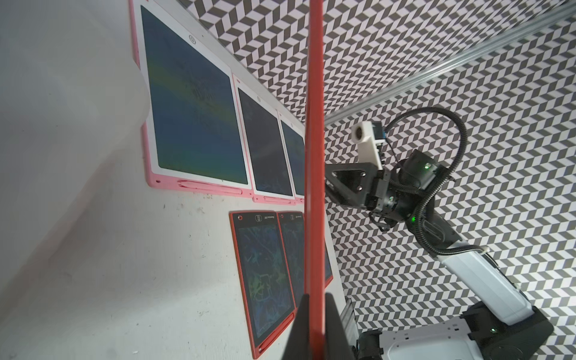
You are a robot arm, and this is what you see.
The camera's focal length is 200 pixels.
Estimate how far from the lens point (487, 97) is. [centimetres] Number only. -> 69.6
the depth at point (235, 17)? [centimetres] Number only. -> 41.9
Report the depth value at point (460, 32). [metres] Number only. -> 0.619
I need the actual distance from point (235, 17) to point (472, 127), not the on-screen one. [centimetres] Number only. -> 81.9
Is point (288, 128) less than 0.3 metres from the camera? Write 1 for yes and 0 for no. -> 0
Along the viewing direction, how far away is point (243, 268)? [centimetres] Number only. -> 34.5
